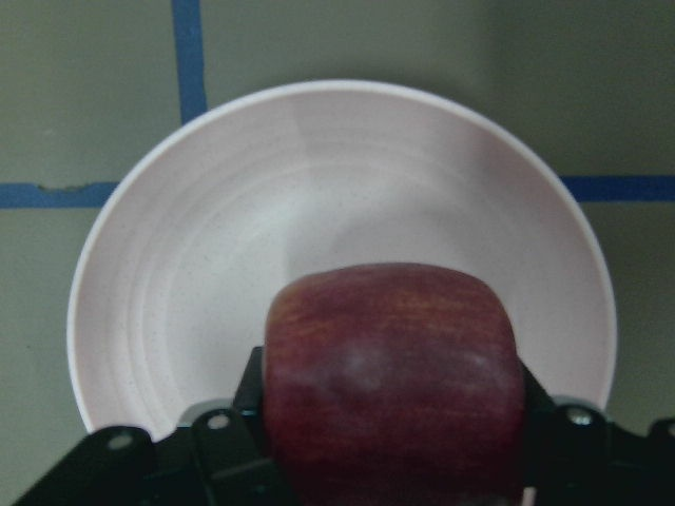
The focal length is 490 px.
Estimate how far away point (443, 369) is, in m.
0.112
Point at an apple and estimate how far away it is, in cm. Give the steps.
Location: (394, 397)
Opposite edges: (264, 384), (522, 384)
Apparent size = 522 - 264 = 258 px
Physical size: about 6.2 cm
Depth = focal length * physical size / apparent size = 490 * 6.2 / 258 = 11.8 cm
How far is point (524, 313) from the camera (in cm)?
19.4
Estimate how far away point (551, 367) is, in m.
0.192
